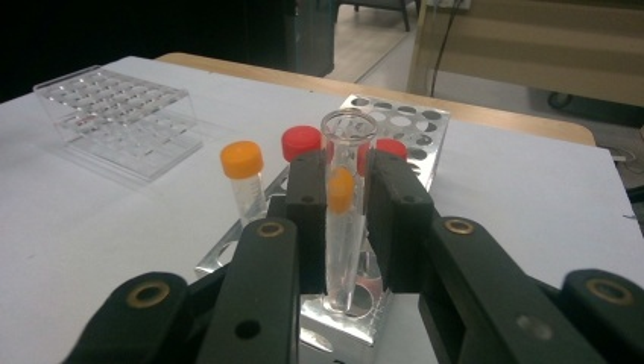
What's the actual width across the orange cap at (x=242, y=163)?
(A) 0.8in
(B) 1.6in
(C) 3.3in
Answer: A
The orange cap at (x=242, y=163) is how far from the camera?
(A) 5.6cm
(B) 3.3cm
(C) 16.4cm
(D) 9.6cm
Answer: C
